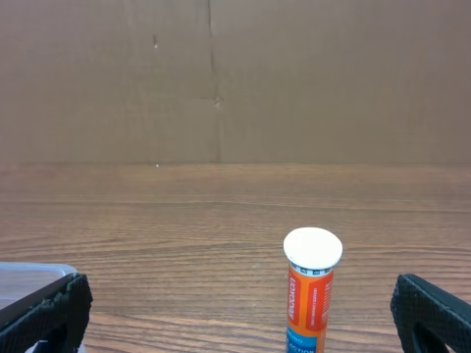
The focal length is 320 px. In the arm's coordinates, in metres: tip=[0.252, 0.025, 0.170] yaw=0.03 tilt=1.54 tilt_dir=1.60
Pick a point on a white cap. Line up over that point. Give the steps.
White cap: at (312, 246)
Spot straight below the gripper: below the image
Offset right in the image ≈ 0.044 m
Offset up in the image ≈ 0.085 m
Image right, in the arm's axes = (cos(yaw), sin(yaw)) = (cos(0.03), sin(0.03)) = (1.000, 0.030)
Image up, in the arm's axes = (-sin(yaw), cos(yaw)) = (-0.030, 1.000)
Move = offset right * image right + offset up * image up = 0.044 * (1.000, 0.030) + 0.085 * (-0.030, 1.000) = (0.041, 0.086) m
Target = tip + move = (0.252, 0.025) + (0.041, 0.086) = (0.293, 0.111) m
Length of the move = sqrt(0.041^2 + 0.086^2) = 0.095 m
Lined up to begin with (within 0.02 m)? 0.095 >= 0.02, so no
